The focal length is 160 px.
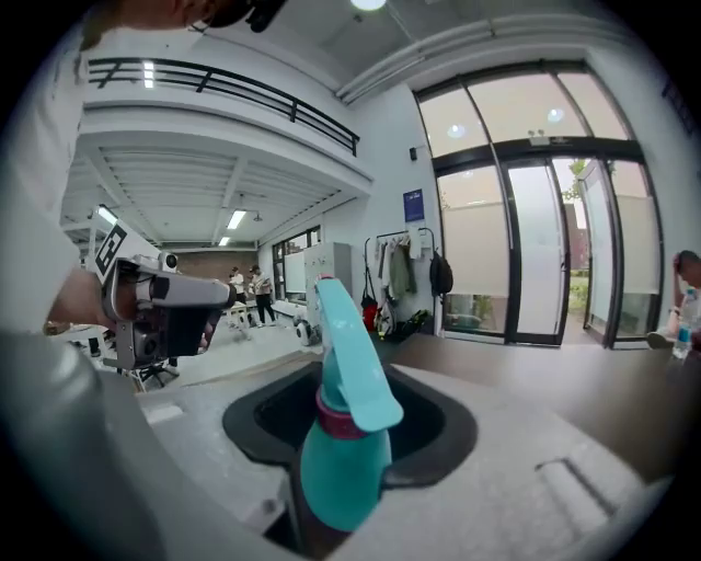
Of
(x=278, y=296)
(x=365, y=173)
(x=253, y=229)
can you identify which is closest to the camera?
(x=365, y=173)

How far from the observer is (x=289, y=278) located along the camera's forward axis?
5190mm

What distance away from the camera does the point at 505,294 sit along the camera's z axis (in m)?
1.71

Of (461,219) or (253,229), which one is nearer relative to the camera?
(461,219)

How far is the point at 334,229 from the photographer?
3198mm

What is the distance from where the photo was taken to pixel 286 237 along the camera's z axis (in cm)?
477.5

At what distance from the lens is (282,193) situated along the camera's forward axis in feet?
8.98

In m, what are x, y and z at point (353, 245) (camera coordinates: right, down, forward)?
(0.008, -0.687, 2.912)

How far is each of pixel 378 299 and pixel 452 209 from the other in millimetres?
1677

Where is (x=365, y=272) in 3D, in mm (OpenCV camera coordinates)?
(189, -191, 2521)

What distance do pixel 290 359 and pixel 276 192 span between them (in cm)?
283.3

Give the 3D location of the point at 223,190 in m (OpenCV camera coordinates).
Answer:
(-2.155, -1.590, 2.181)

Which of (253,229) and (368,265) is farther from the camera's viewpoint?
(253,229)

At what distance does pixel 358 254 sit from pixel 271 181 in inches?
74.43

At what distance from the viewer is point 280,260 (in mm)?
5453

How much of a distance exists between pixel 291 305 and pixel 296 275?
2.934ft

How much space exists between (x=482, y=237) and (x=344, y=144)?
2588 millimetres

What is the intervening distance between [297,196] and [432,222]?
248.9cm

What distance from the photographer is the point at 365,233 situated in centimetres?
271.2

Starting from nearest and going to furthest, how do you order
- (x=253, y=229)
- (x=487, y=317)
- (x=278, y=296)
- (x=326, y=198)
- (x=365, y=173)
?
(x=487, y=317), (x=365, y=173), (x=326, y=198), (x=253, y=229), (x=278, y=296)

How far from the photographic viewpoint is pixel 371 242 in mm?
2384

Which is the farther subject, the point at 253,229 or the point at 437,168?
the point at 253,229

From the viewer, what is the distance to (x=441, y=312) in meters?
2.22
